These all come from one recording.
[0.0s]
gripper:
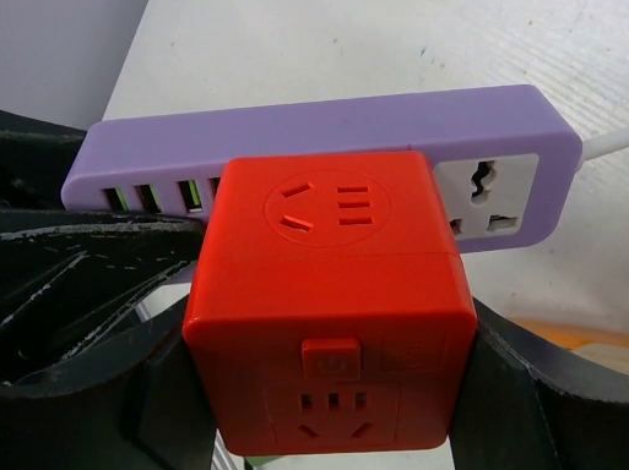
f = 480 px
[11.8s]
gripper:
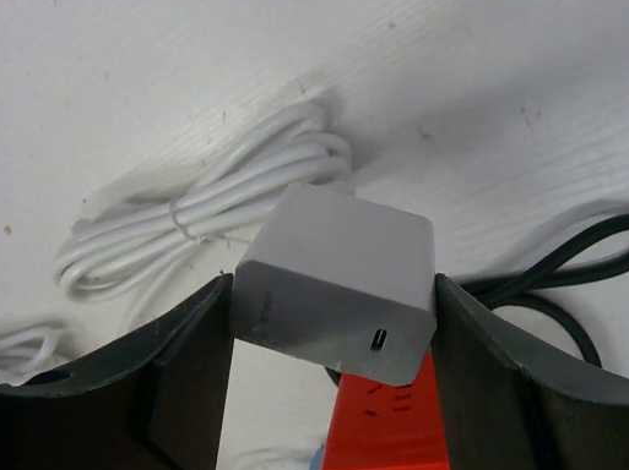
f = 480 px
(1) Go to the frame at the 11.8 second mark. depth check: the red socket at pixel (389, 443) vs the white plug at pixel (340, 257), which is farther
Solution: The red socket
